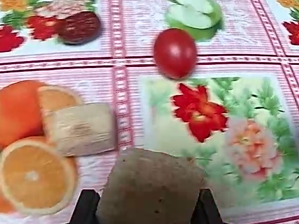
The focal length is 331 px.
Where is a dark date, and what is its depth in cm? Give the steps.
Location: (79, 28)
Edges: (58, 37), (100, 20)
Size in the image = sqrt((100 - 58)**2 + (37 - 20)**2) = 45 px
Real size ~ 3.2 cm
Distance = focal length * real size / size in the image = 331 * 3.2 / 45 = 23.5 cm
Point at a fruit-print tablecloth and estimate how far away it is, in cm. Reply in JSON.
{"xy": [269, 20], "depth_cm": 25.8}
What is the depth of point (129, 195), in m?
0.10
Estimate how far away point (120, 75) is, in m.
0.21
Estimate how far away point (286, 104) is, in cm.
21.0
